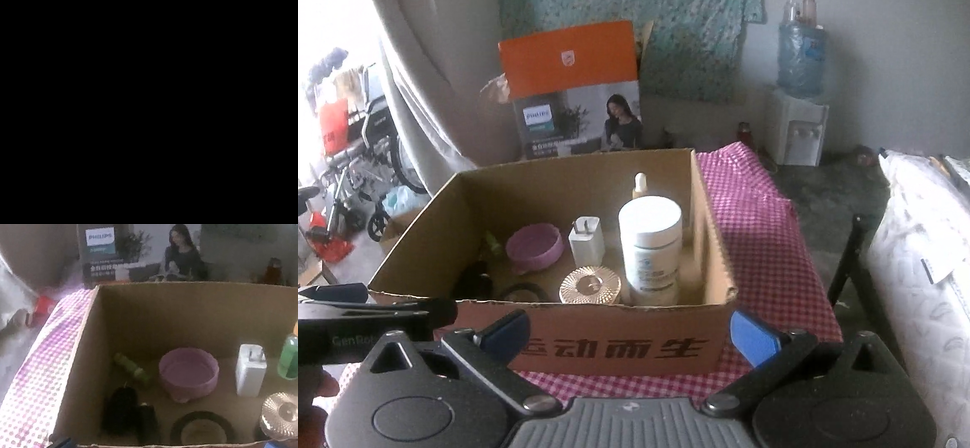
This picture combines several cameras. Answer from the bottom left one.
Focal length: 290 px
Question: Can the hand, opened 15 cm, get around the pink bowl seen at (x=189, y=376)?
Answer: yes

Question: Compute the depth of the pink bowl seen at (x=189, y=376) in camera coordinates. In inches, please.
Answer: Roughly 13.2 in from the viewpoint.

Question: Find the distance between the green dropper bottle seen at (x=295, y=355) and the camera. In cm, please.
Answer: About 32.7 cm.

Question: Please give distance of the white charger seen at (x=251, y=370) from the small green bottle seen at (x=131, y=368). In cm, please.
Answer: The distance is about 14.0 cm.

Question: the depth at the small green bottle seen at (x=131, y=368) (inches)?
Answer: The camera is 13.6 in from the small green bottle seen at (x=131, y=368).

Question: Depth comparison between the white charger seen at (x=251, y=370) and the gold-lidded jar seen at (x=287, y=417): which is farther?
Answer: The white charger is farther.

